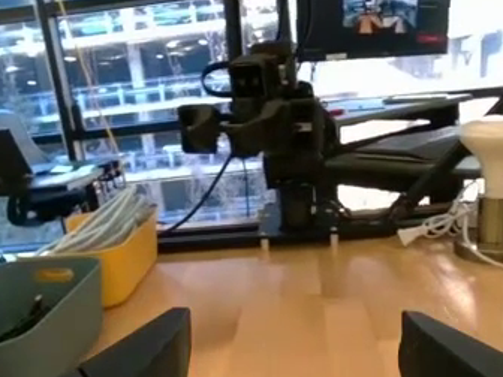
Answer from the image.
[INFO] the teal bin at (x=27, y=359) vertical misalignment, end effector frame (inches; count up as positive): -6.4
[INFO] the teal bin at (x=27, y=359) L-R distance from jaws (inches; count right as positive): -7.3
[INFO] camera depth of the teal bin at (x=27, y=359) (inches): 15.2
